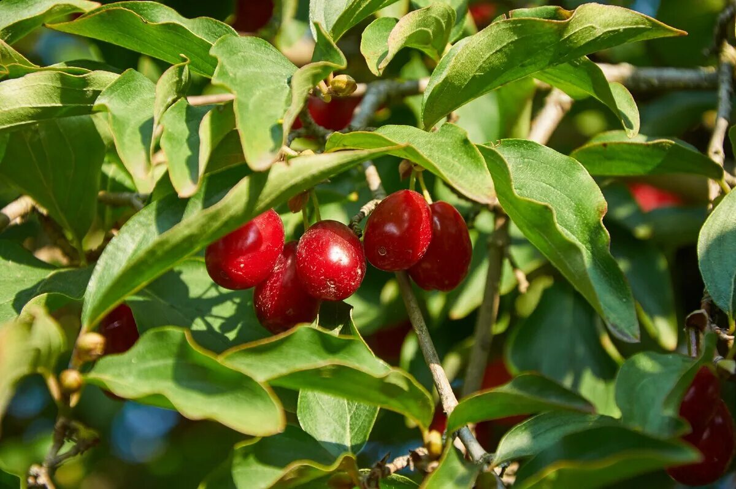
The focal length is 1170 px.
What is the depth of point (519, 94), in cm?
34.1
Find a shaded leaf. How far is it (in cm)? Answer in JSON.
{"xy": [199, 223], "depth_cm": 20.5}
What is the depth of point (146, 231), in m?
0.22
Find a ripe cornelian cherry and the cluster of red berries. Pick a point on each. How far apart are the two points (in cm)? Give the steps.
Ripe cornelian cherry: at (284, 295), depth ≈ 24.1 cm
Cluster of red berries: at (339, 256), depth ≈ 23.4 cm
Difference in the image plane ≈ 1.4 cm
Depth difference = 24.1 - 23.4 = 0.7 cm
Total distance = √(difference in the image plane² + depth difference²) = √(1.4² + 0.7²) = 1.6 cm
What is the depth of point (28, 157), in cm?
28.9
